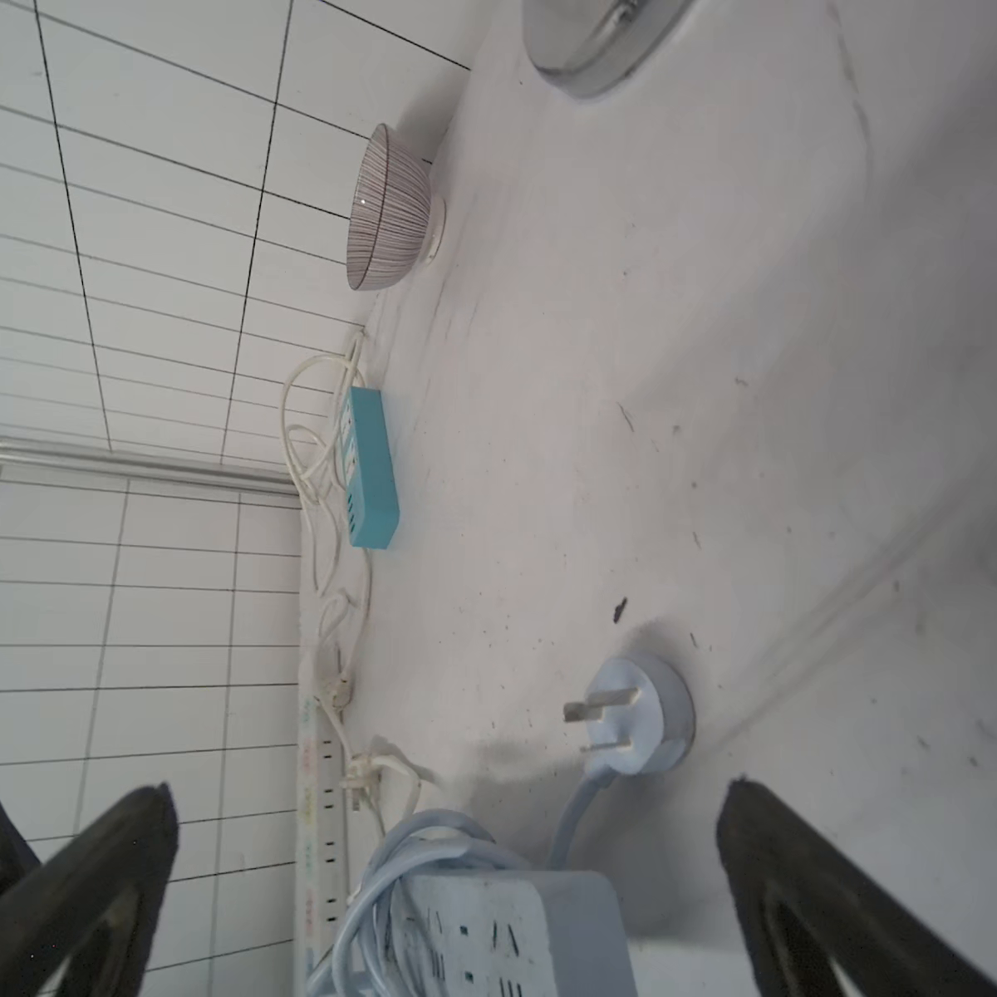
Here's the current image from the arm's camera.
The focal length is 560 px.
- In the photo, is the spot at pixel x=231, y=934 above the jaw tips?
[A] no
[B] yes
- A
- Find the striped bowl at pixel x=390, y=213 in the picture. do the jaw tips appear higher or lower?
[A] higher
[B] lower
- B
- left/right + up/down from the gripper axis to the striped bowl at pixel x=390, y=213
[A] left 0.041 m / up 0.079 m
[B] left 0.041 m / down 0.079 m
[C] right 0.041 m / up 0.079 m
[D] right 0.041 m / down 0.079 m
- A
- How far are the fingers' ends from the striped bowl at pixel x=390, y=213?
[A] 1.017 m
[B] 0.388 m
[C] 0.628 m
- B
